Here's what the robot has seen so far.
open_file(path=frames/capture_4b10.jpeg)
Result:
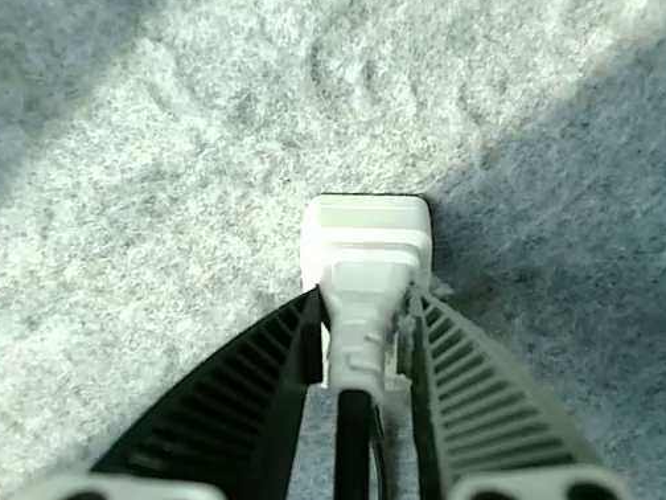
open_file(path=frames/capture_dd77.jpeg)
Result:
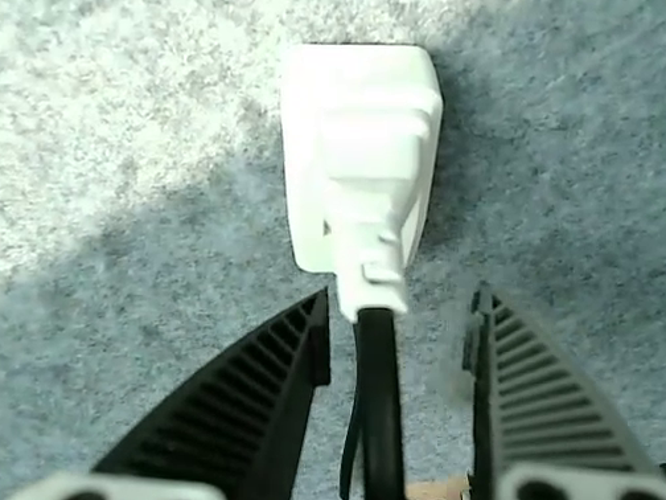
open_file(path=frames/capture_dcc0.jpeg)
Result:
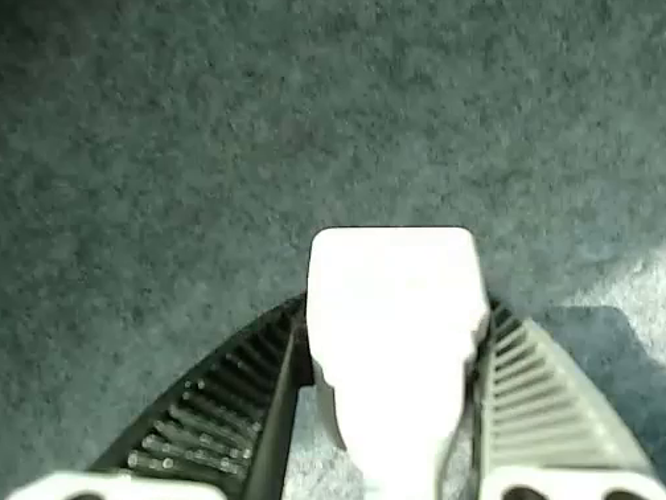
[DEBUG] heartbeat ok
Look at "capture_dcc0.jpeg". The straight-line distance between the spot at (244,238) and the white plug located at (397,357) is 114 mm.
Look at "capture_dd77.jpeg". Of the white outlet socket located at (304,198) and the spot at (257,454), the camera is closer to the spot at (257,454).
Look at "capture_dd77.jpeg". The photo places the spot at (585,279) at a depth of 167 mm.
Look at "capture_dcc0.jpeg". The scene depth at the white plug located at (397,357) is 109 mm.
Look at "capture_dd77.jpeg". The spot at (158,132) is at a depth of 132 mm.
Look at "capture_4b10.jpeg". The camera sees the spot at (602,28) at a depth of 89 mm.
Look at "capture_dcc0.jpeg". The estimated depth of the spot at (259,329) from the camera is 118 mm.
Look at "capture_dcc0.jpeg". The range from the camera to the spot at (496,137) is 194 mm.
